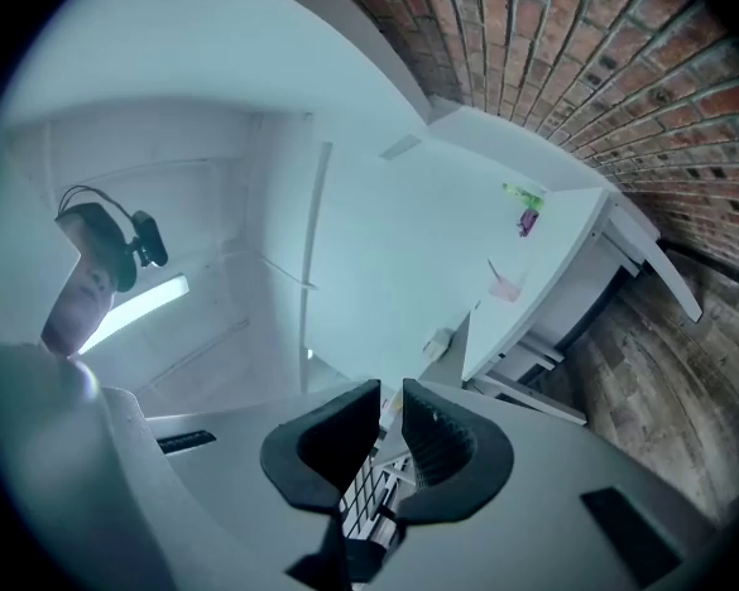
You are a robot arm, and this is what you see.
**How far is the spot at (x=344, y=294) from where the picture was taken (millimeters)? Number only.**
1588

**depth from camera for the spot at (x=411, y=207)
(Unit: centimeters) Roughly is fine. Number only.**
103

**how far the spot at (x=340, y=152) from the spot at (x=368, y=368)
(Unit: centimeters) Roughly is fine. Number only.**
185

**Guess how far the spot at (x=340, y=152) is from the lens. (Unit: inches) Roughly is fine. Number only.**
43

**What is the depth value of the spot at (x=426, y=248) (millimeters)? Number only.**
1080

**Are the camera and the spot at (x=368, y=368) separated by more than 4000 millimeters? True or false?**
False

